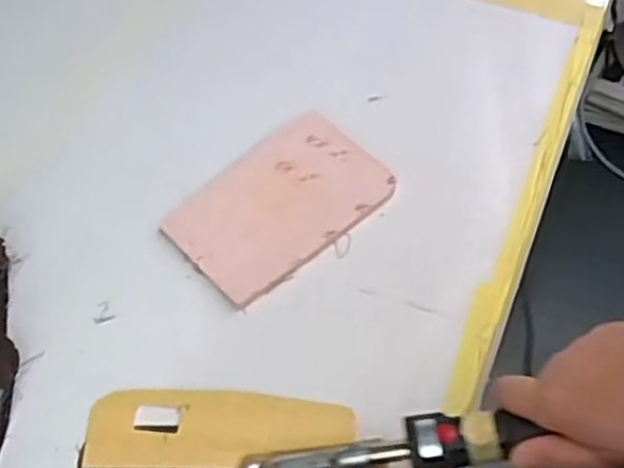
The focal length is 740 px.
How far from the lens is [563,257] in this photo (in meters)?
1.694

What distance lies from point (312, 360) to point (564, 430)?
0.199m

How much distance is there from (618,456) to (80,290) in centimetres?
40.0

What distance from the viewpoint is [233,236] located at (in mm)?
599

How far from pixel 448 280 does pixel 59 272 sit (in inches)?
12.35

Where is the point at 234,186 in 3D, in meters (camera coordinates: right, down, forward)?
(-0.066, -0.040, 0.625)

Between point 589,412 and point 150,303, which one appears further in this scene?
point 150,303

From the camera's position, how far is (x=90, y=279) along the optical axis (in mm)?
589

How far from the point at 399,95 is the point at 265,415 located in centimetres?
32.8

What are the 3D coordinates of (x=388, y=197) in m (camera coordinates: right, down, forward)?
(0.065, -0.031, 0.623)

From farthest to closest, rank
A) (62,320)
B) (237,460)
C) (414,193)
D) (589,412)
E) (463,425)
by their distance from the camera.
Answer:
(414,193) → (62,320) → (237,460) → (463,425) → (589,412)

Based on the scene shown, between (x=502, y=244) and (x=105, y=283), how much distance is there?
324mm

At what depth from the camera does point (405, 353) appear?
0.566m

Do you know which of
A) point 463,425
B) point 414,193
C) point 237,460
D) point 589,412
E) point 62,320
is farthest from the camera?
point 414,193

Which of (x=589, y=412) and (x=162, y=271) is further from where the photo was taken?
(x=162, y=271)

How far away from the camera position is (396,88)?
69.9 cm

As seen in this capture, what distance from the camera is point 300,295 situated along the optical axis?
22.85 inches

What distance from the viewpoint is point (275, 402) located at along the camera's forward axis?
537 mm

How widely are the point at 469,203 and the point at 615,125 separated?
102.2 cm

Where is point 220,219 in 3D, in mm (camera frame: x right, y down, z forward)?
(-76, -12, 605)

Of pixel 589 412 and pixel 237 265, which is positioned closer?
pixel 589 412

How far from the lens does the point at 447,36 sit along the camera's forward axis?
0.737m

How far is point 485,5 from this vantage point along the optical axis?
763 millimetres
